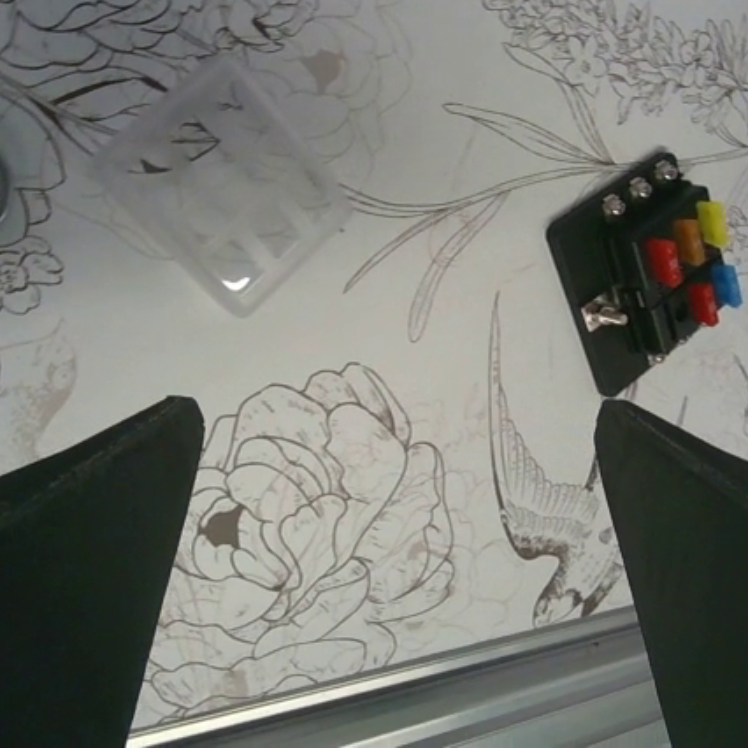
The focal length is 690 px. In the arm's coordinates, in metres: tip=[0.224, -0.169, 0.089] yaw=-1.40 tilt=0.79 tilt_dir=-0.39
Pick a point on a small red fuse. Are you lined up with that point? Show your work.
Small red fuse: pixel (701, 292)
Where the gripper would land if it went straight down: (258, 329)
Error right in the picture: about 0.178 m
Error up in the picture: about 0.002 m
Picture right, in the arm's axes = (cos(yaw), sin(yaw)) = (cos(-1.40), sin(-1.40)) = (0.170, -0.985)
Picture up, in the arm's axes = (-sin(yaw), cos(yaw)) = (0.985, 0.170)
Move = error right * picture right + error up * picture up = 0.178 * (0.170, -0.985) + 0.002 * (0.985, 0.170) = (0.032, -0.175) m
New position = tip + move = (0.224, -0.169) + (0.032, -0.175) = (0.256, -0.344) m
Distance to move = sqrt(0.032^2 + (-0.175)^2) = 0.178 m
Lined up (within 0.02 m)? 0.178 >= 0.02, so no
